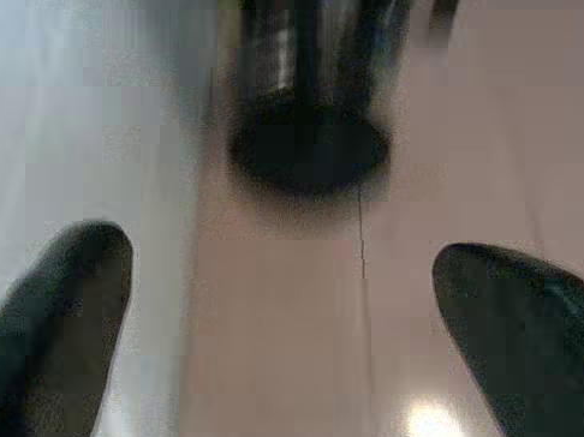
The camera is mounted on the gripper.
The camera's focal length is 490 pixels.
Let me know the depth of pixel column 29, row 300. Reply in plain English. I'd estimate 2.6 inches.
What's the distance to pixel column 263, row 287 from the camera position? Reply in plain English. Roughly 30.5 inches from the viewpoint.
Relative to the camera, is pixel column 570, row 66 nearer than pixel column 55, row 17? Nope.
